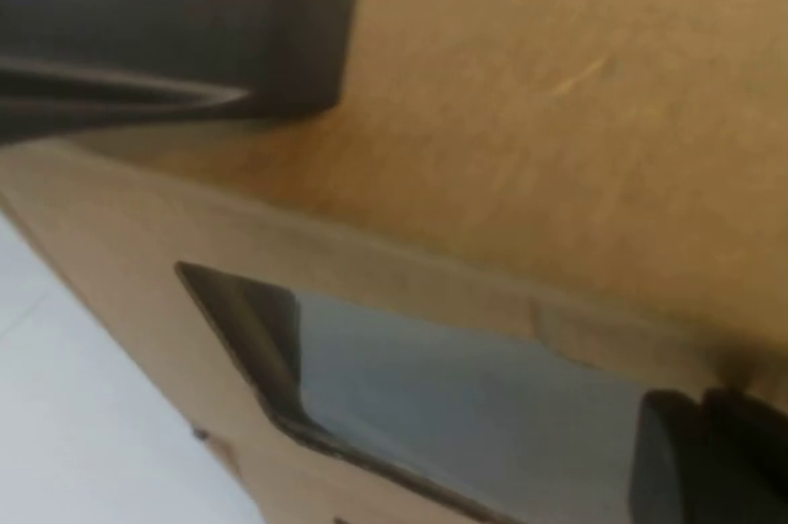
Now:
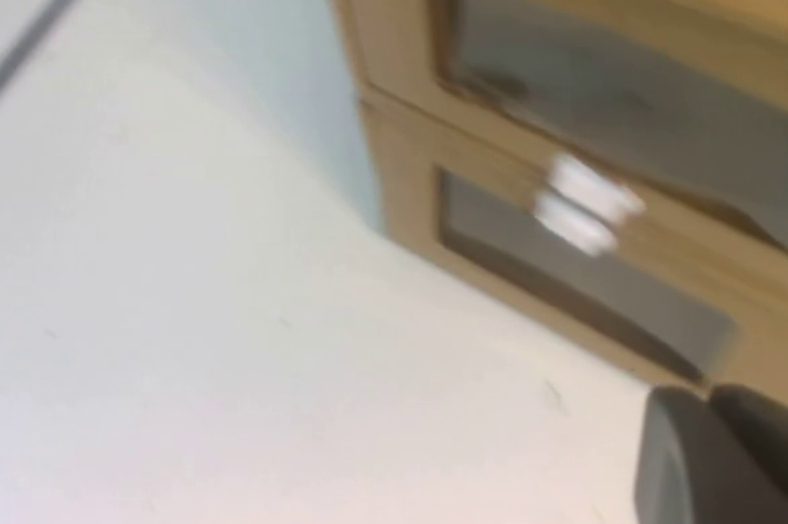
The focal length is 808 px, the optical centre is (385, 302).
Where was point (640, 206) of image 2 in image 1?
out of view
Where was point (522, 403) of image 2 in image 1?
out of view
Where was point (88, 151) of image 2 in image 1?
out of view
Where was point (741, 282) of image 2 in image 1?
out of view
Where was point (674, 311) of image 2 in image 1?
out of view
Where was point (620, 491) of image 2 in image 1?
out of view
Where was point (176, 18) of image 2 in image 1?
[41, 295]
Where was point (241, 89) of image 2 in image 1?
[113, 376]
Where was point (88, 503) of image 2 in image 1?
out of view
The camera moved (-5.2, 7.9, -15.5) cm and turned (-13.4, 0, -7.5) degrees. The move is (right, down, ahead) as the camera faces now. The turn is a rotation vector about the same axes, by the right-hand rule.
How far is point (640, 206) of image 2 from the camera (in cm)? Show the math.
Same point in image 1: out of view, so can't triangulate
Estimated depth: about 36.2 cm
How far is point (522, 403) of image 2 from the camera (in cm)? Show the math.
Same point in image 1: out of view, so can't triangulate
Estimated depth: about 50.3 cm
